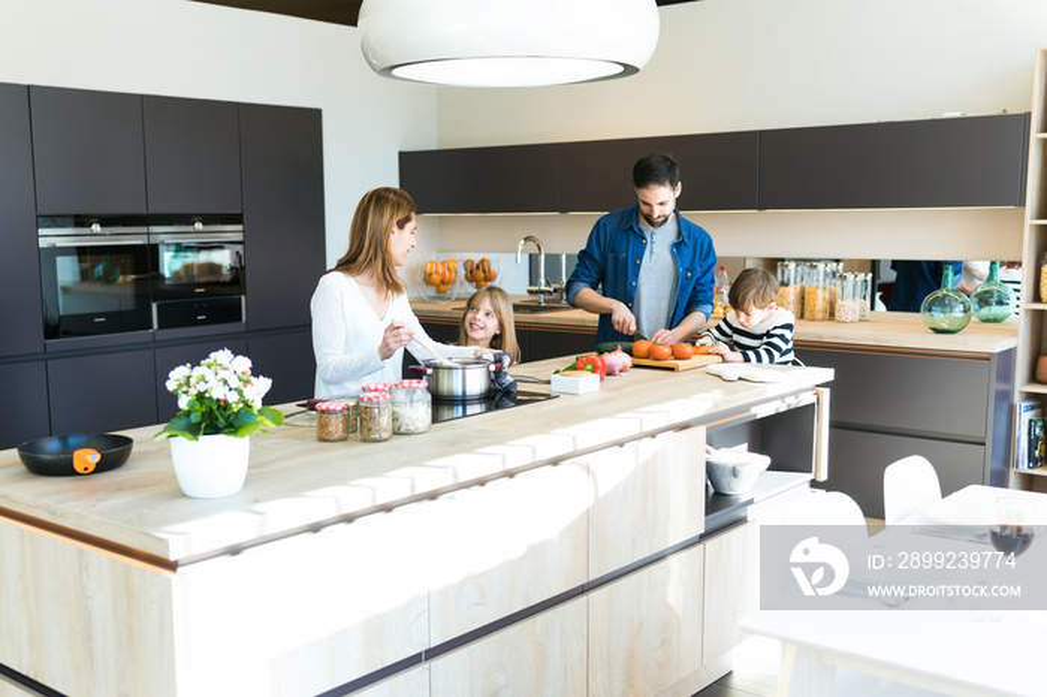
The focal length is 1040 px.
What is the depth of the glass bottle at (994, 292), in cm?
482.0
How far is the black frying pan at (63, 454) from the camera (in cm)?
204.7
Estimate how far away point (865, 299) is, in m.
5.047
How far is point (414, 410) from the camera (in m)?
2.416
